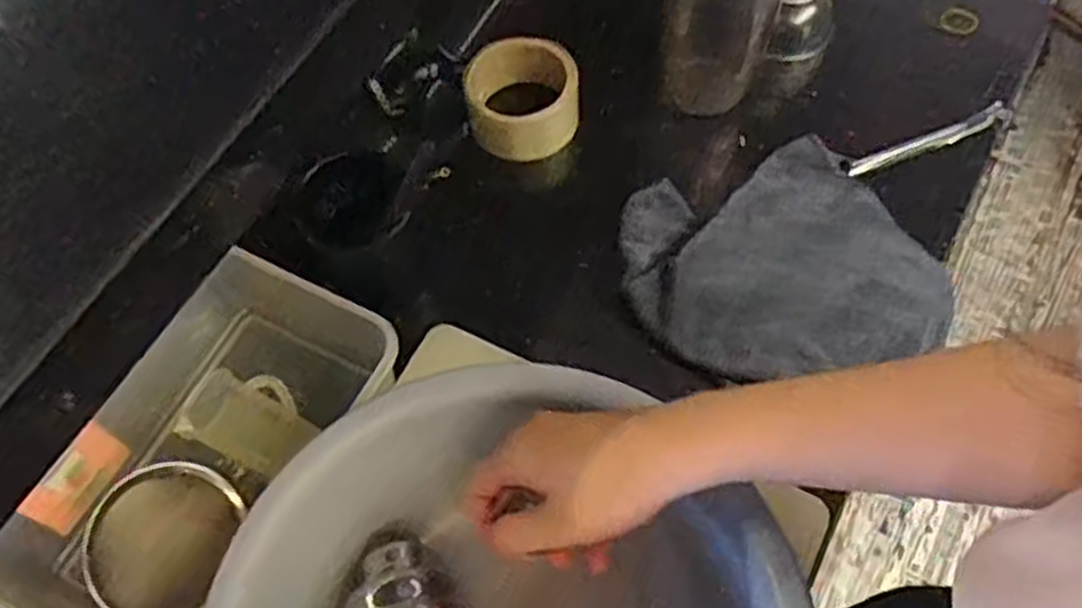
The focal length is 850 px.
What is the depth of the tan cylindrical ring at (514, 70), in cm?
68.0
